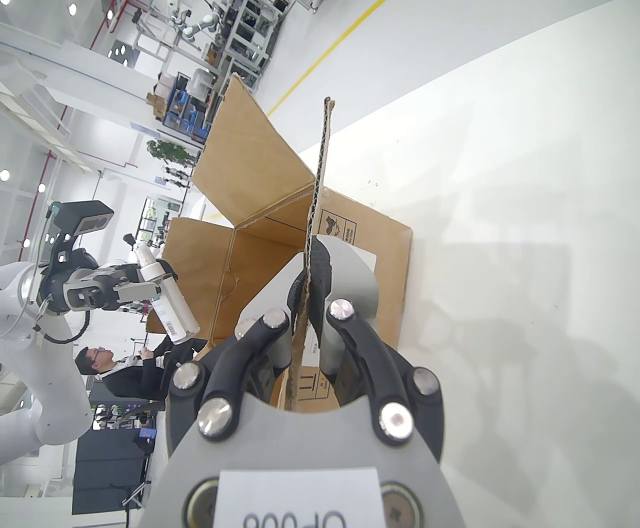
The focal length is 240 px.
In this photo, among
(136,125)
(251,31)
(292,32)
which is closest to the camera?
(292,32)

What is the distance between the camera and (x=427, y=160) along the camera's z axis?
32.7 cm

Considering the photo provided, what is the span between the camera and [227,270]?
399 millimetres

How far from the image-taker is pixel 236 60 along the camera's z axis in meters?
4.192

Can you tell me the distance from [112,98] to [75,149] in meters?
1.836

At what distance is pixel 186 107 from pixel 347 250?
6.611 meters

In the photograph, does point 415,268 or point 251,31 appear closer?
point 415,268

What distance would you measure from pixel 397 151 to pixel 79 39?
823.1 cm

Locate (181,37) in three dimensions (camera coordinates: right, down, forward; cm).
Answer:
(-252.8, -420.4, 429.9)

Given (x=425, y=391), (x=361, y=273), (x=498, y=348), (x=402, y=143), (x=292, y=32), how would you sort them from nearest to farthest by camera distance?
(x=425, y=391), (x=361, y=273), (x=498, y=348), (x=402, y=143), (x=292, y=32)

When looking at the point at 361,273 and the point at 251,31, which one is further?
the point at 251,31

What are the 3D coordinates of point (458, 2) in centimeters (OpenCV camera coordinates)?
(73.6, -127.1, 106.8)

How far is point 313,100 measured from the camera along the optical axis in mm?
2186

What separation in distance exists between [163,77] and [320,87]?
4967 millimetres

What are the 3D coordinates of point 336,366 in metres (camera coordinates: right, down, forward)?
(0.009, 0.041, 0.089)

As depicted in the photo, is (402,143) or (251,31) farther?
(251,31)

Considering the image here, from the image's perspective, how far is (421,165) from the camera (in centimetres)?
33.3

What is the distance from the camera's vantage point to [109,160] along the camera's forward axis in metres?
5.690

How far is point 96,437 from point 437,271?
652.6cm

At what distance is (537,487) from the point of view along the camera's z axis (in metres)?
0.158

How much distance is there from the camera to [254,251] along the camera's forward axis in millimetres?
415

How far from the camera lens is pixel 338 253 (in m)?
0.108

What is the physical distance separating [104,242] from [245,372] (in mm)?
7494
